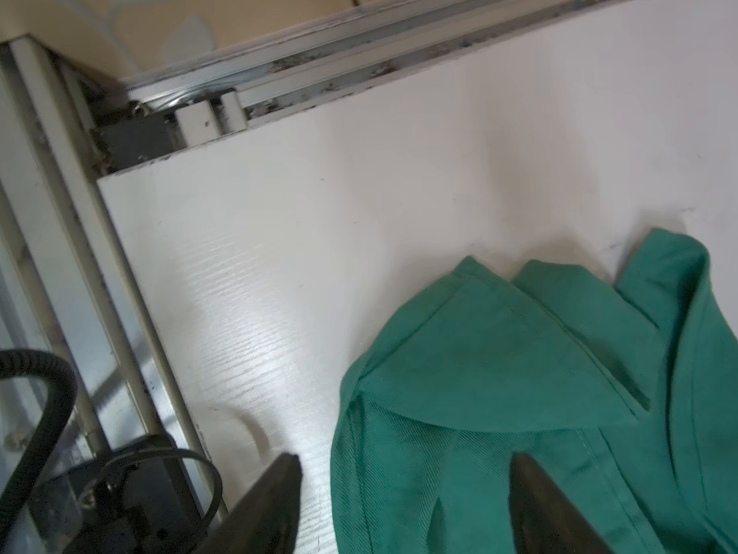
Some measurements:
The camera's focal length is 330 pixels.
Q: Does the cloth at pixel (497, 373) lie beyond 39 cm of the camera?
A: No
B: Yes
A: A: No
Q: Does the surface at (620, 392) lie beyond 35 cm of the camera?
A: Yes
B: No
A: B: No
Q: Does the surface at (647, 213) lie beyond 30 cm of the camera?
A: Yes
B: No
A: B: No
